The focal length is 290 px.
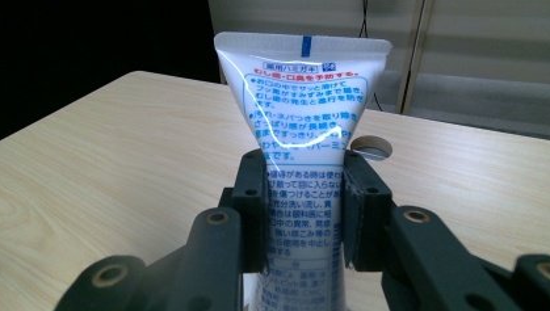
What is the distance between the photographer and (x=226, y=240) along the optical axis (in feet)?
0.202

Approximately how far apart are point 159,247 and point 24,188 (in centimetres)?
23.7

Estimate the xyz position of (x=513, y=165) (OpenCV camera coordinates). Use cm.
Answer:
(25.6, 1.1, 30.4)

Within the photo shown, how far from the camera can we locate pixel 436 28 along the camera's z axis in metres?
1.151

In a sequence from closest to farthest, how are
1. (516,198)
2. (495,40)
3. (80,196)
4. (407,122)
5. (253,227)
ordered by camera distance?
(253,227)
(516,198)
(80,196)
(407,122)
(495,40)

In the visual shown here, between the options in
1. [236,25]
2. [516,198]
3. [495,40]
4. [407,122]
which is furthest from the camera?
[236,25]

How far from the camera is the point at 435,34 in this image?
1.170m

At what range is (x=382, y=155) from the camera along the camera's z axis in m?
0.351

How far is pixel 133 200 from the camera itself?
0.329 meters

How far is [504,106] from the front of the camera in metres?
1.245

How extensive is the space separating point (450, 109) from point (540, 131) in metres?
0.365

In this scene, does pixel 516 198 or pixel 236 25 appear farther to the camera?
pixel 236 25

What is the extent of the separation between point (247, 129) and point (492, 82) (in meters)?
1.271

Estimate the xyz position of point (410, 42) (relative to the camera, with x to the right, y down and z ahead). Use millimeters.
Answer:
(583, -487, 1223)

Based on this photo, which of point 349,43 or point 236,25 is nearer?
point 349,43

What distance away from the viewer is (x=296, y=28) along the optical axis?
138.4 cm

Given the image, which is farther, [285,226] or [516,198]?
[516,198]

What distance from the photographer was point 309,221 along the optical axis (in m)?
0.088

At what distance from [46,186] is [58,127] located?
0.159m

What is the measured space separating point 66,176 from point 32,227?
82mm

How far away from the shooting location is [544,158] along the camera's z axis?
0.308 metres

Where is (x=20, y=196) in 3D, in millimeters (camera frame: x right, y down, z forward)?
(-321, 51, 356)

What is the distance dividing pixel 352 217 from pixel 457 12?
4.401 ft
